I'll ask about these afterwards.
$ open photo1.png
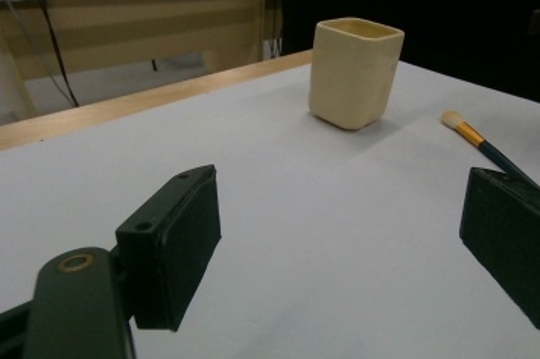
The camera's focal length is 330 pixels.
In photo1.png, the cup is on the right.
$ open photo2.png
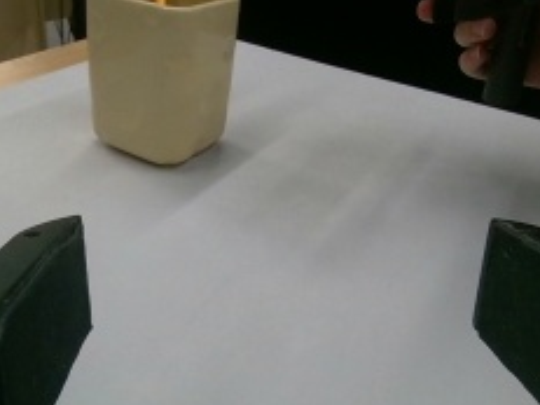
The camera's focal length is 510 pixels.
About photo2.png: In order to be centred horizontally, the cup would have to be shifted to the right.
